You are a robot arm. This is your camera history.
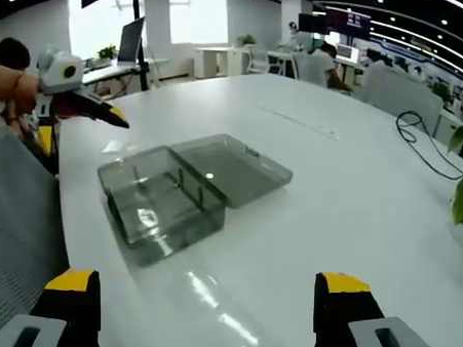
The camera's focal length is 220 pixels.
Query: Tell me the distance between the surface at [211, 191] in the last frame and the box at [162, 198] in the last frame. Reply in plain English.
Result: About 8.5 cm apart.
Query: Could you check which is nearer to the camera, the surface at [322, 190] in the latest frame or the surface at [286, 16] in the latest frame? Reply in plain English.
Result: The surface at [322, 190] in the latest frame, it seems.
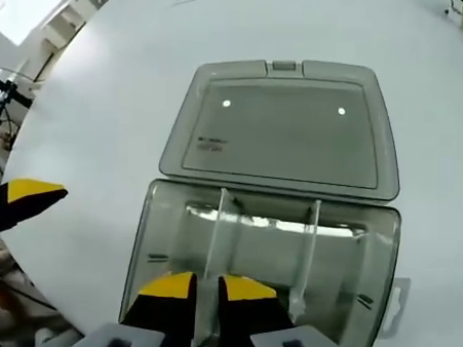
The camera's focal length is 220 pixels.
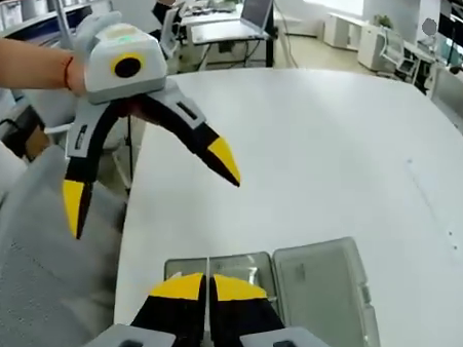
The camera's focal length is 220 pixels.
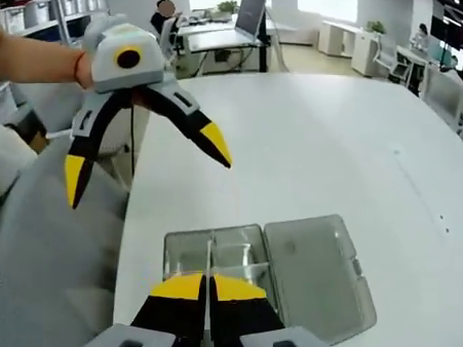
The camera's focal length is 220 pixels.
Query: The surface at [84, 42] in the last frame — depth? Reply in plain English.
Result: Looks like 15.3 cm.
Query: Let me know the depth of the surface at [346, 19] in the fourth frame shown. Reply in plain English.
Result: That's 349.5 cm.
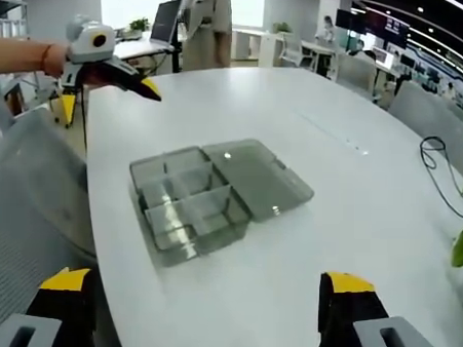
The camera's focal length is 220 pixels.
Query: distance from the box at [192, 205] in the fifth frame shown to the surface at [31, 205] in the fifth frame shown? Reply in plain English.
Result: 21.8 cm
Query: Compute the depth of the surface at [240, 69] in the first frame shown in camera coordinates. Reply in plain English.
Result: About 365.5 cm from the camera.
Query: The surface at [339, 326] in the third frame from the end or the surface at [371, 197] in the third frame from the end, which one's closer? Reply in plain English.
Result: the surface at [339, 326] in the third frame from the end
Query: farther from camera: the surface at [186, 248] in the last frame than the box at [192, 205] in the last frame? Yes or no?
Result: No.
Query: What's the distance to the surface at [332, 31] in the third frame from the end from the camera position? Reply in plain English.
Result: Estimated at 339.0 cm.
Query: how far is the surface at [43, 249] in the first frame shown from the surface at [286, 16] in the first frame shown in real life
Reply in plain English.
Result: That's roughly 654.0 cm.
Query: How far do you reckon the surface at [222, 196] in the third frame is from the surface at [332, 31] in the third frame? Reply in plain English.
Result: Estimated: 473.5 cm.
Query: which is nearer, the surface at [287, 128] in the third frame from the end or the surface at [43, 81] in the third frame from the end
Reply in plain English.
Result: That would be the surface at [43, 81] in the third frame from the end.
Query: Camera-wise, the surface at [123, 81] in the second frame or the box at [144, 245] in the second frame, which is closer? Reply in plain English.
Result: Closer: the box at [144, 245] in the second frame
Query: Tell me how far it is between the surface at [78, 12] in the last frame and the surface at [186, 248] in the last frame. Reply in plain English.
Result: ~489.9 cm
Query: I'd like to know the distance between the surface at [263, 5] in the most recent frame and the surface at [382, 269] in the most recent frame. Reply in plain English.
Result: That's roughly 583.2 cm.
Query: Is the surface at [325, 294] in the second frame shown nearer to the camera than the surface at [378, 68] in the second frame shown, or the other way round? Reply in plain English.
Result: Closer: the surface at [325, 294] in the second frame shown
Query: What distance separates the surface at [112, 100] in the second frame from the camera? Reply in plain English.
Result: That's 26.4 cm.
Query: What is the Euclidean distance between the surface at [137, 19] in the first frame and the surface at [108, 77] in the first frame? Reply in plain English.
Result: Somewhere around 34.9 cm.
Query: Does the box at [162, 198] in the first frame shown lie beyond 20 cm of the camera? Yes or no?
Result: Yes.
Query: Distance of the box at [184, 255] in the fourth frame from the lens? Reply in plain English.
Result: Roughly 25.7 cm.
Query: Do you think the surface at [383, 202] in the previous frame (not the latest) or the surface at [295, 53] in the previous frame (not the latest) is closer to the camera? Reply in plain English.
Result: Looks like the surface at [383, 202] in the previous frame (not the latest).
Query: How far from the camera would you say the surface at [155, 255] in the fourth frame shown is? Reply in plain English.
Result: I'd estimate 26.6 cm.
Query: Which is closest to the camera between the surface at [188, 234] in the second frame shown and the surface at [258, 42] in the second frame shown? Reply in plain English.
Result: It's the surface at [188, 234] in the second frame shown.
